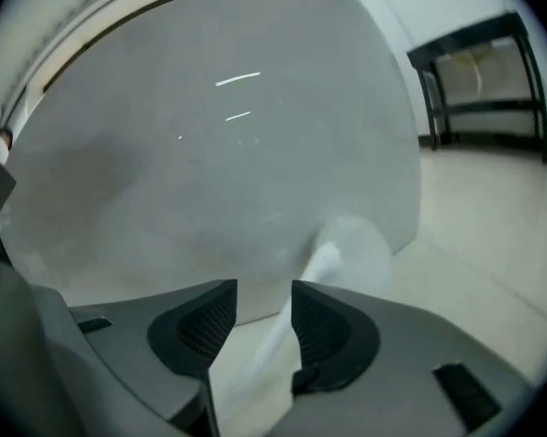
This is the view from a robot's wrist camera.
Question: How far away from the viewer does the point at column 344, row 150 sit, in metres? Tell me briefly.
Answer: Estimated at 0.202 m.

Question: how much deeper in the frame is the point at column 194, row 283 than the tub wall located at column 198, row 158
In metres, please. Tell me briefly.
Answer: 0.049 m behind.

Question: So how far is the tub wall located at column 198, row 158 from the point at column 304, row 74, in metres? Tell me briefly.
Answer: Looks like 0.184 m.

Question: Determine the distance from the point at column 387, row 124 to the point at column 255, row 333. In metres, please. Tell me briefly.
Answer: Straight line: 0.442 m.

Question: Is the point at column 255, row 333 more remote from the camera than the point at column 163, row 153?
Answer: yes

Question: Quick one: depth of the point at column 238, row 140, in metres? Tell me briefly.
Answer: Somewhere near 0.161 m.

